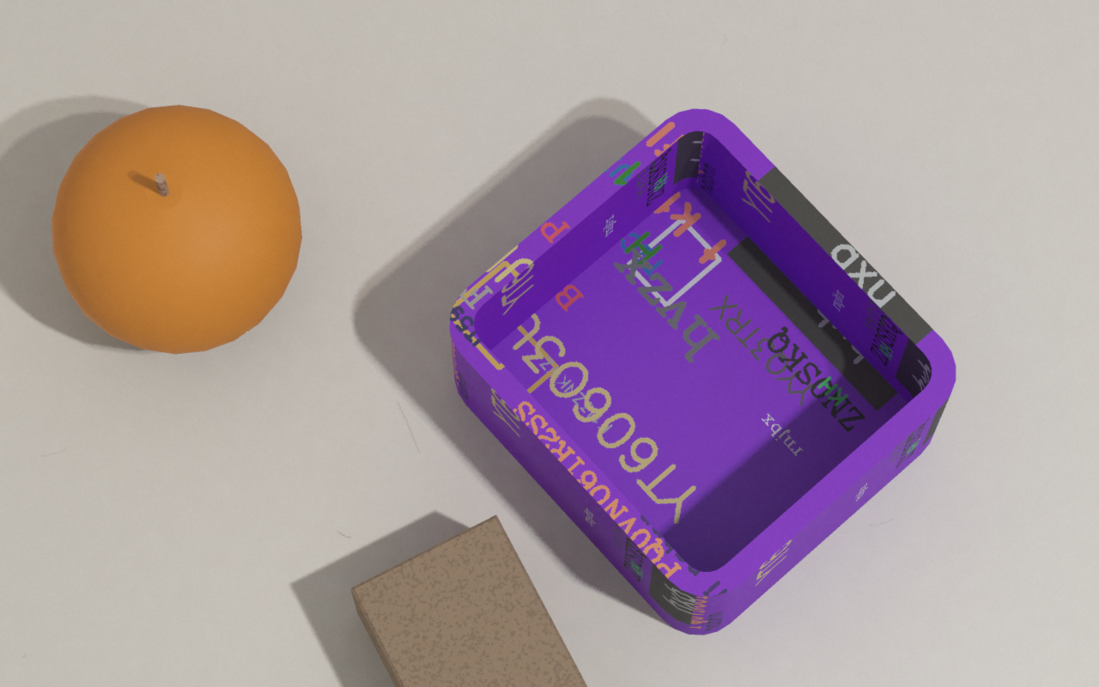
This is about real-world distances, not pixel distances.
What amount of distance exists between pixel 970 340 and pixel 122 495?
0.225 meters

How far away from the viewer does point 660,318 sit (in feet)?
2.808

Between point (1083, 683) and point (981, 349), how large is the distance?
92 mm

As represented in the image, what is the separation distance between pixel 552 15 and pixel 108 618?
20.2 cm

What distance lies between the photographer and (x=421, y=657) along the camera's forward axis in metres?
0.803

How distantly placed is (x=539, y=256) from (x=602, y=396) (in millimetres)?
52

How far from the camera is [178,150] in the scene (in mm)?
812

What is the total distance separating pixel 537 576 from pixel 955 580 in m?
0.107

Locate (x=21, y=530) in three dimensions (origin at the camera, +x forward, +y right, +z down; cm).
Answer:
(84.3, -13.6, 4.8)

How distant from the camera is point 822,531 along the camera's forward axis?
0.826 meters

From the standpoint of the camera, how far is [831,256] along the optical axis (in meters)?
0.815

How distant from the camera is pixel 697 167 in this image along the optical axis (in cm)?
85.1

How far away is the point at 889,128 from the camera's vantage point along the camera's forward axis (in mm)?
874

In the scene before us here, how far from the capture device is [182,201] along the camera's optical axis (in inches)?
31.76

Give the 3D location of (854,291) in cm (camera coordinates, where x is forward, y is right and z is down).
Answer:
(81.9, 7.7, -1.3)

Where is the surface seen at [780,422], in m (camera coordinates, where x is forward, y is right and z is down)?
(0.848, 0.060, 0.020)

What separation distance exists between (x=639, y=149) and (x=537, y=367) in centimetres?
6.7

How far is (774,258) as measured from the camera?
85.7 cm
